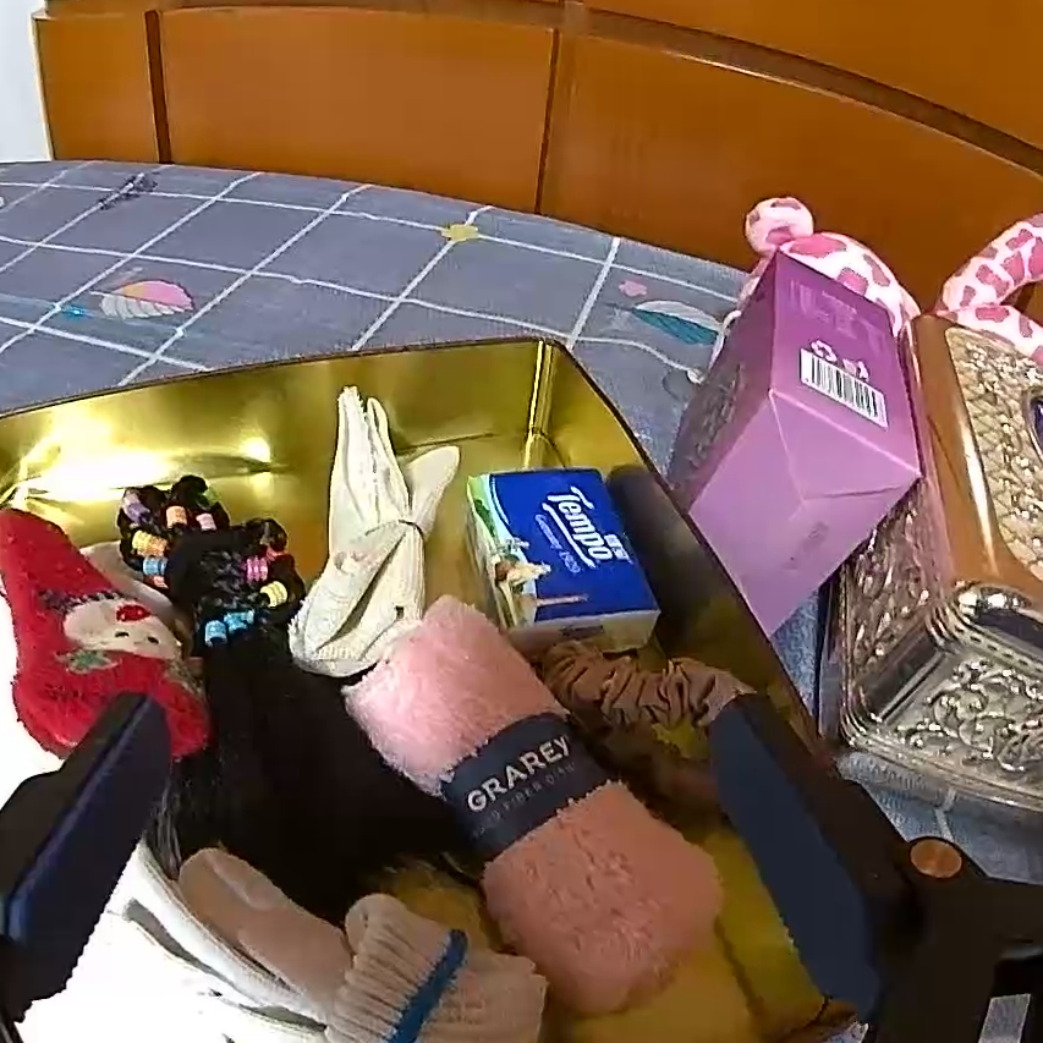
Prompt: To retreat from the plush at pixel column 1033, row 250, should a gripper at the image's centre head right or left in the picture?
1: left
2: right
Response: 1

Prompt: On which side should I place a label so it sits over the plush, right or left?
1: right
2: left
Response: 1

